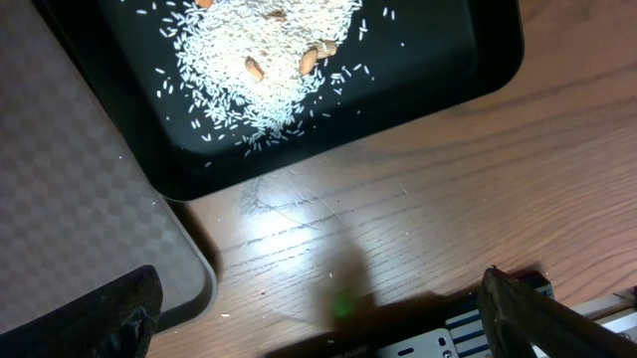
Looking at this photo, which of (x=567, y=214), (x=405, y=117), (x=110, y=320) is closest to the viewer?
(x=110, y=320)

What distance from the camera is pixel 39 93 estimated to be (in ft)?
0.81

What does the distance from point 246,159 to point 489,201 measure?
219 millimetres

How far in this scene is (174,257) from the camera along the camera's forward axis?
29.9 cm

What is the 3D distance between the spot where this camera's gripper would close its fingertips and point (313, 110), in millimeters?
184

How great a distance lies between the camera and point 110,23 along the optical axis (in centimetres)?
23.2

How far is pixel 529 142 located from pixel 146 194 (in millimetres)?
331

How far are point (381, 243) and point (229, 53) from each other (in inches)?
8.20

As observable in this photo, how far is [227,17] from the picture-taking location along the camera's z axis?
0.23 meters

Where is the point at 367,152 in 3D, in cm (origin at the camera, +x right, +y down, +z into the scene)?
(4.4, -2.1, 27.2)

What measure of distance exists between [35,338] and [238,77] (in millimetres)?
214

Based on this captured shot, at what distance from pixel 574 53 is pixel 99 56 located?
1.164ft

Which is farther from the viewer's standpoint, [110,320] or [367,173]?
[367,173]

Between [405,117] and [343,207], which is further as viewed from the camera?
[343,207]

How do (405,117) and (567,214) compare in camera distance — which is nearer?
(405,117)

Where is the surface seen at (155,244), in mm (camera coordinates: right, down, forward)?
(-146, 61, 294)

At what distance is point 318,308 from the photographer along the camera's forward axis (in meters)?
0.33

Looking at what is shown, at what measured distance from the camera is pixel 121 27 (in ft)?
0.77

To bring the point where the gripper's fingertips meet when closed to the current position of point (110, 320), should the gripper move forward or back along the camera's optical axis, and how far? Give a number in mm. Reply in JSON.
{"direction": "back", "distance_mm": 24}

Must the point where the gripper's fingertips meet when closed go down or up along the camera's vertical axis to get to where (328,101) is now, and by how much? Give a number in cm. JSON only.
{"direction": "up", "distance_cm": 9.5}

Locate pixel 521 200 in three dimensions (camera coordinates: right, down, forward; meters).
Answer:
(0.187, 0.021, 0.292)

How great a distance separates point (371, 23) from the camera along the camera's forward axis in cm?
23.7

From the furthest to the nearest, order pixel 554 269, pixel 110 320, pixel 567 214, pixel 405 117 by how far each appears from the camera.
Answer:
1. pixel 554 269
2. pixel 567 214
3. pixel 405 117
4. pixel 110 320

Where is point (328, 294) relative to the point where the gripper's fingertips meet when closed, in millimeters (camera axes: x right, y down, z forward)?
(14, 81, 225)

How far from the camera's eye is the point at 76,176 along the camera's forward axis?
271 millimetres

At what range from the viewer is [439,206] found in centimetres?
29.1

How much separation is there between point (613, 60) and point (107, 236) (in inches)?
17.67
